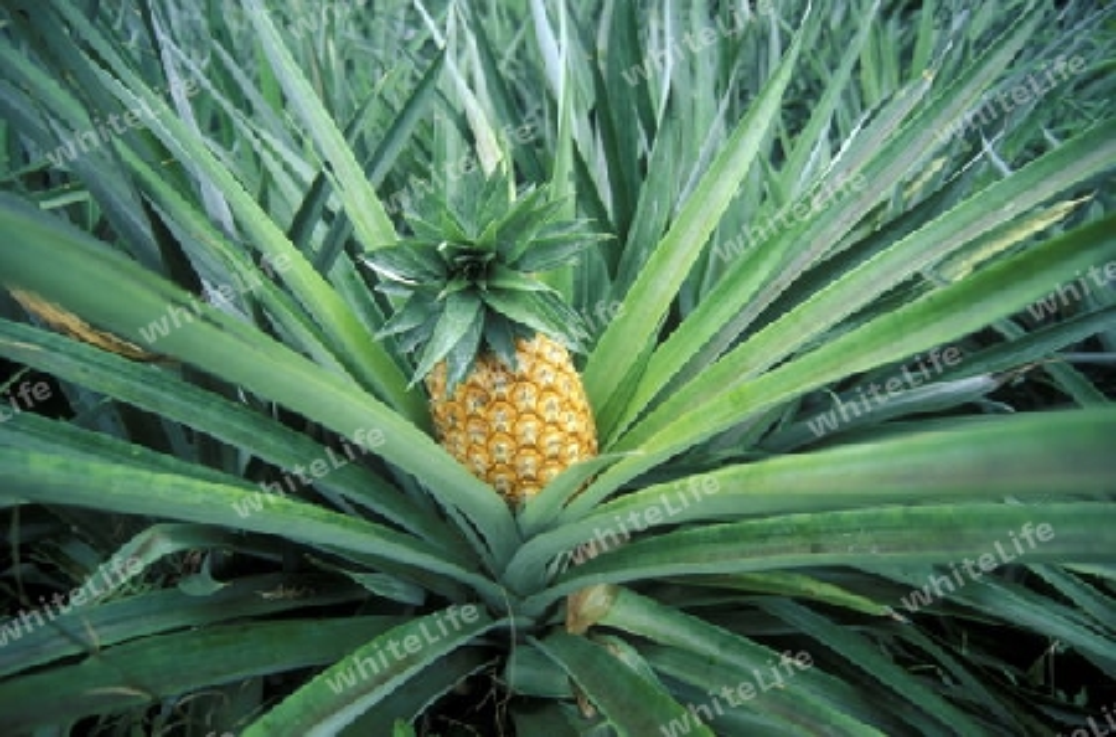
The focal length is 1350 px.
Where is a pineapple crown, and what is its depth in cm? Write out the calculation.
Location: (479, 276)
Edge pixels: (378, 336), (584, 222)
Apparent size = √((584 - 378)² + (336 - 222)²) = 235 px
Real size ≈ 16.6 cm
Depth = focal length · real size / apparent size = 1350 · 16.6 / 235 = 95.4 cm
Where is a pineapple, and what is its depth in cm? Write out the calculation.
Location: (494, 333)
Edge pixels: (465, 189), (529, 497)
Apparent size = √((529 - 465)² + (497 - 189)²) = 315 px
Real size ≈ 22.6 cm
Depth = focal length · real size / apparent size = 1350 · 22.6 / 315 = 96.9 cm
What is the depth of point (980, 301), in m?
0.768
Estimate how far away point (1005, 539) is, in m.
0.761
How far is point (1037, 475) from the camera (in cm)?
65.0
